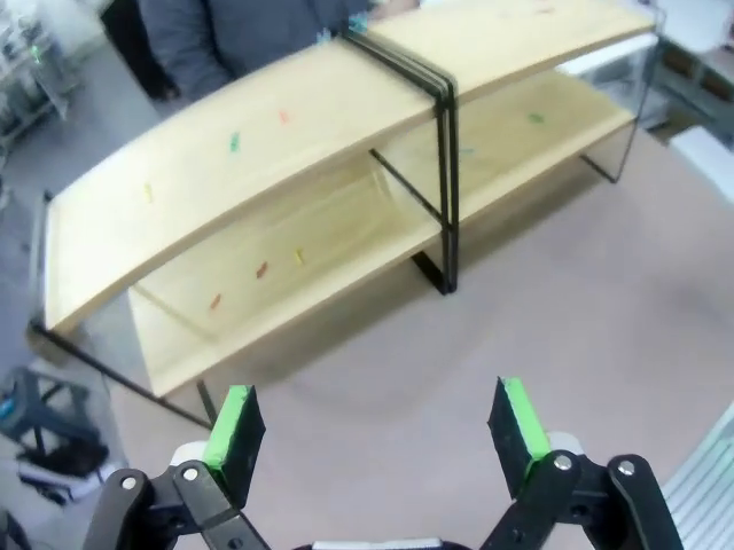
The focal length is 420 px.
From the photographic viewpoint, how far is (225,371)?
61.3cm

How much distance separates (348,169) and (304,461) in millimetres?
410

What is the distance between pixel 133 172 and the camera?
0.370m

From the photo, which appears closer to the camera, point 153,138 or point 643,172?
point 153,138

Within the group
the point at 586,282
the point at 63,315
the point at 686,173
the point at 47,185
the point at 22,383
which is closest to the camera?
the point at 63,315

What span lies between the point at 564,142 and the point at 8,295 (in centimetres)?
263.0

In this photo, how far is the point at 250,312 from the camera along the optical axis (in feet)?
1.555

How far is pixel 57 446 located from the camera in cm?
120.6

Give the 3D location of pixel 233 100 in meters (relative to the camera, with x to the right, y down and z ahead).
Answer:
(-0.143, -0.193, 0.401)

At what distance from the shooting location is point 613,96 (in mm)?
1451

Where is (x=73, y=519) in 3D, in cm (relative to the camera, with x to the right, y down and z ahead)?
(-118.1, 96.1, 117.4)

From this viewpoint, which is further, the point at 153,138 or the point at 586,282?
the point at 586,282

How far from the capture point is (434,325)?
59.9 cm

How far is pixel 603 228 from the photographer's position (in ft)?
2.072

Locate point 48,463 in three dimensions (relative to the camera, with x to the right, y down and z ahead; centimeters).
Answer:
(-122.7, 70.3, 115.4)

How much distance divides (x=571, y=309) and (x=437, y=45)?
1.368ft

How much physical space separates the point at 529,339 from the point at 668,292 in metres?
0.265

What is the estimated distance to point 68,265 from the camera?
1.059 ft

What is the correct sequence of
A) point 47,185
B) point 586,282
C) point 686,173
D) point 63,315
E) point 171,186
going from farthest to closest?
1. point 47,185
2. point 686,173
3. point 586,282
4. point 171,186
5. point 63,315

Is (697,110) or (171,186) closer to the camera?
(171,186)

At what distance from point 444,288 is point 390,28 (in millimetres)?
363

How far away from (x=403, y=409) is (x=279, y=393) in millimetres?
181

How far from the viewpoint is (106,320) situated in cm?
148.2
